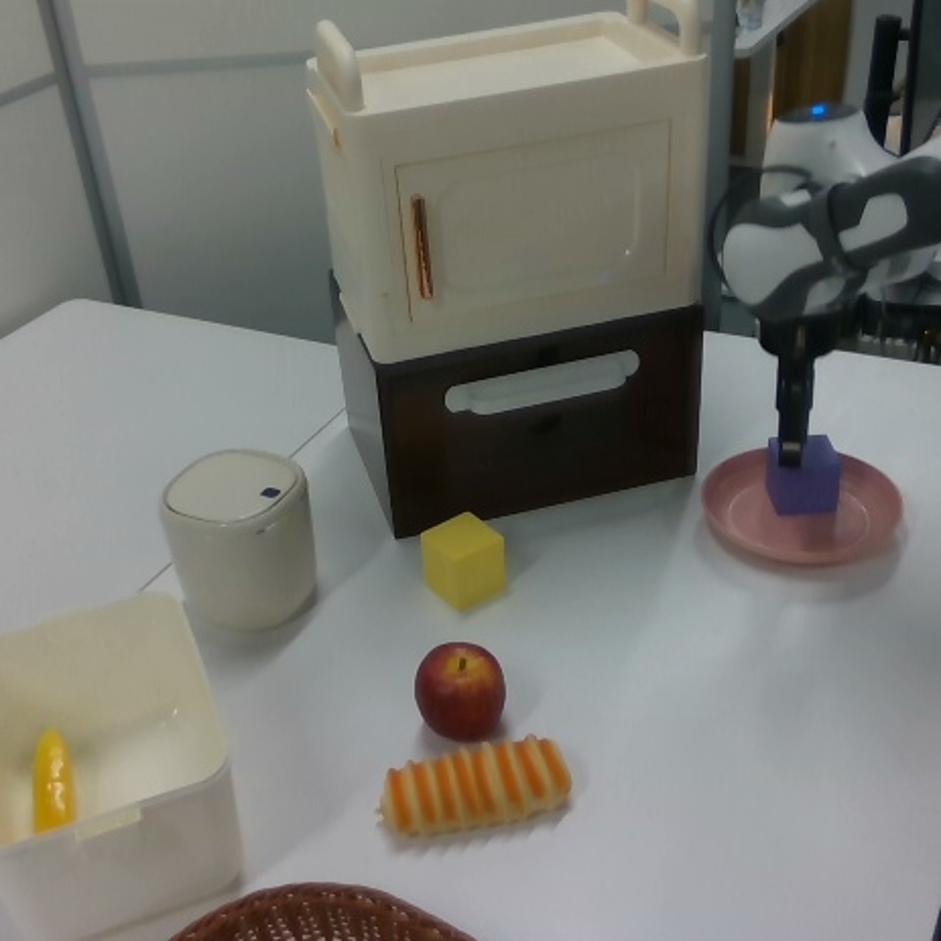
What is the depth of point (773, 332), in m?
1.182
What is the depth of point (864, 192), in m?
0.888
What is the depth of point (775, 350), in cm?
118.9
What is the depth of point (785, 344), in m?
1.178
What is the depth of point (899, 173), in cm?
85.9
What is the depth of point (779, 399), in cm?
121.4
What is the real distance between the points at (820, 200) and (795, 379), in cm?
28.9
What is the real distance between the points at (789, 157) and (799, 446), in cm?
29.6
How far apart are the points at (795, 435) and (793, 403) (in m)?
0.036
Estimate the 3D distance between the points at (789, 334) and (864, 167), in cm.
18.8
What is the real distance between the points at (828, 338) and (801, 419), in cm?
8.0
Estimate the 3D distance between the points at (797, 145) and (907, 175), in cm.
22.3
